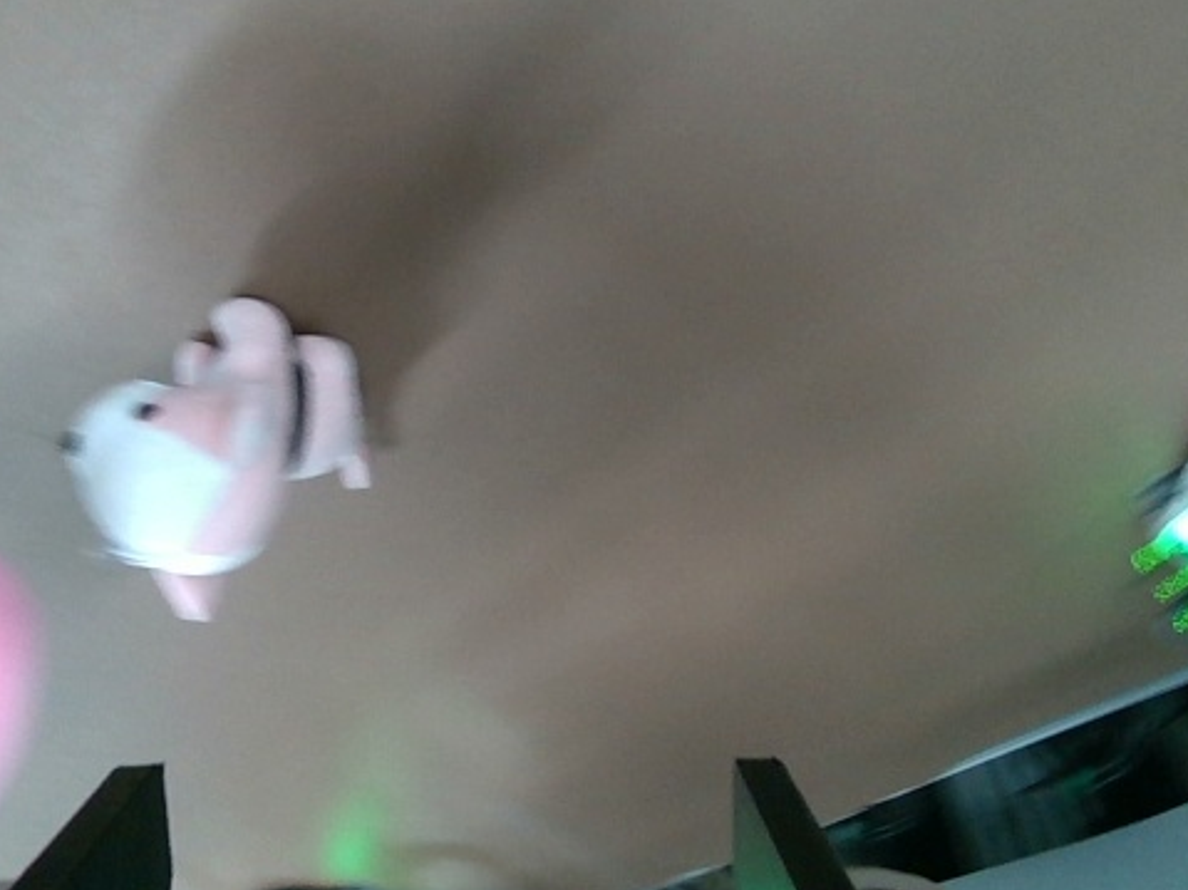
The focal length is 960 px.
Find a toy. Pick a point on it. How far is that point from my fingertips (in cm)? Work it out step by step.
Where the fingertips would meet: at (451, 774), depth ≈ 16.4 cm
Toy: at (187, 464), depth ≈ 49.6 cm
Ahead = object depth - fingertip depth = 49.6 - 16.4 = 33.2 cm
Right of the fingertips ≈ -15.8 cm
Down from the fingertips ≈ -3.9 cm
Distance = √(ahead² + right² + down²) = √(33.2² + (-15.8)² + (-3.9)²) = 37.0 cm
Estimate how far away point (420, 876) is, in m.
1.024
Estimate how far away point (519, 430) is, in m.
0.648
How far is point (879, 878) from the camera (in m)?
0.123
